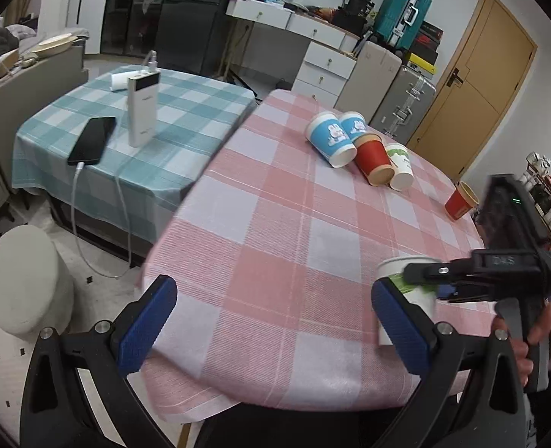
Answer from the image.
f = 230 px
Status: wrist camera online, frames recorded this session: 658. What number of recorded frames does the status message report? The status message reports 658 frames.
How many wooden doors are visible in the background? There is one wooden door visible in the background.
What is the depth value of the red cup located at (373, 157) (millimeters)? About 390 millimetres.
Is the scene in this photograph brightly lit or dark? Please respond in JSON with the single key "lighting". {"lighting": "brightly lit"}
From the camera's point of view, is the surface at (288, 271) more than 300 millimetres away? No
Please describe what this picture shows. The picture shows a room in which several cups stand or lie on a table with a pink checked covering, while black gripper parts are visible in the foreground and at the right-hand side.
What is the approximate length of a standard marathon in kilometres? Approximately 42.2 kilometres.
